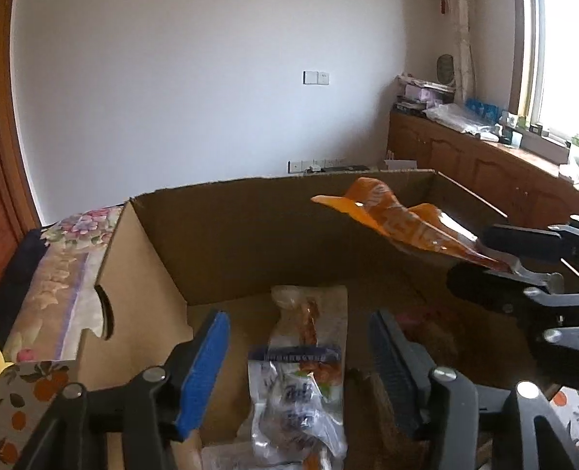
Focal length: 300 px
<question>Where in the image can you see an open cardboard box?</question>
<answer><147, 257></answer>
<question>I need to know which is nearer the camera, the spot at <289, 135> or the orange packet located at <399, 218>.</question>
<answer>orange packet located at <399, 218></answer>
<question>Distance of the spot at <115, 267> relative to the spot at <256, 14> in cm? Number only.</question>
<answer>176</answer>
